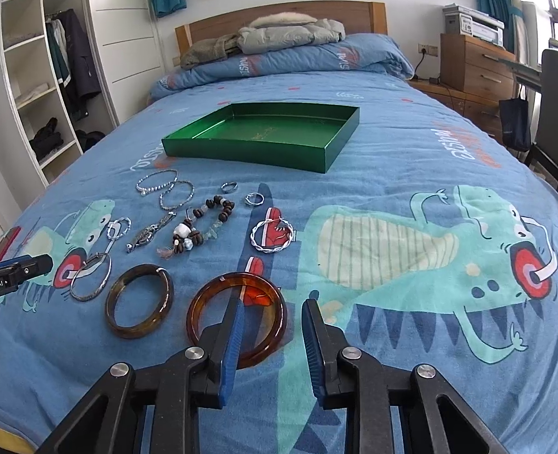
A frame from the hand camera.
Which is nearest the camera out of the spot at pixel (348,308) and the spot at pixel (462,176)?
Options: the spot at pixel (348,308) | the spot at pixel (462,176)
the spot at pixel (348,308)

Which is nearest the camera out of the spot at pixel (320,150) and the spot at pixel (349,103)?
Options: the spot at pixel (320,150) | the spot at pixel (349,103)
the spot at pixel (320,150)

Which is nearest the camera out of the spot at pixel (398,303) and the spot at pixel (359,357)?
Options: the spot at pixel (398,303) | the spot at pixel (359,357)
the spot at pixel (359,357)

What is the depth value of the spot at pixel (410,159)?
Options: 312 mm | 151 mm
312 mm

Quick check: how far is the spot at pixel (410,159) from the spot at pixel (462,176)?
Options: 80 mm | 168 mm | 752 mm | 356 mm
80 mm

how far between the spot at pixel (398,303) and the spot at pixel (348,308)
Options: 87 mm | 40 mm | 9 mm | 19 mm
40 mm

